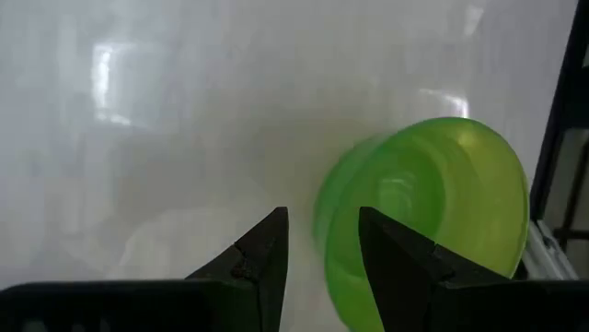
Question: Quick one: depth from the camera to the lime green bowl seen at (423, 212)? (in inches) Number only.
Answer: 7.3

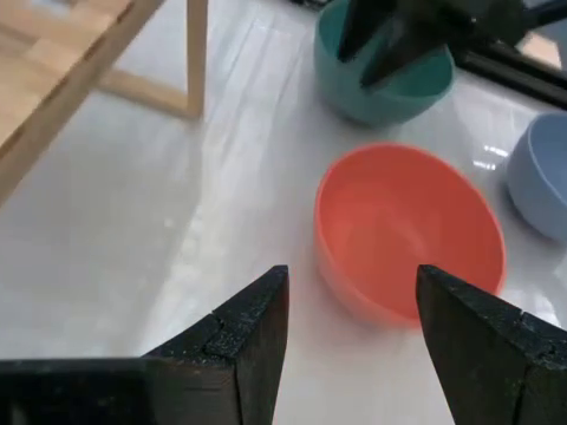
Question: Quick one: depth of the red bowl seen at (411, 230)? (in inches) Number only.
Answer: 13.5

